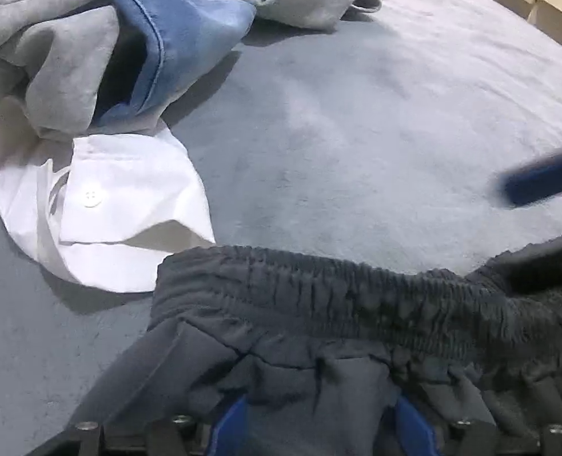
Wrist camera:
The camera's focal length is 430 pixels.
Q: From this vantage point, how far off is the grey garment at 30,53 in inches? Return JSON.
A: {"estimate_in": 7.5}
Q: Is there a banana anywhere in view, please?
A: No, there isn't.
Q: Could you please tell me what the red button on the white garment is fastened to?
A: The button is white, not red.
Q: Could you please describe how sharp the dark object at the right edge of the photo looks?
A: It looks blurry and out of focus.
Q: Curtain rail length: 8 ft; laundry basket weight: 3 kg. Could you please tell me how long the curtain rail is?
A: The curtain rail is 8 ft long.
